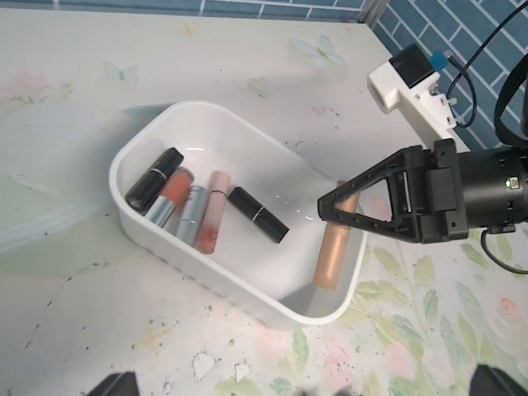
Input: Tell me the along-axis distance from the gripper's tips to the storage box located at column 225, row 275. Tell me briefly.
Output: 16.9 cm more.
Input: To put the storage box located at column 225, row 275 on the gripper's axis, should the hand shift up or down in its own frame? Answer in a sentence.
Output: It's down in the gripper's frame.
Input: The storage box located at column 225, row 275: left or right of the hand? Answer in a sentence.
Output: I'd say left.
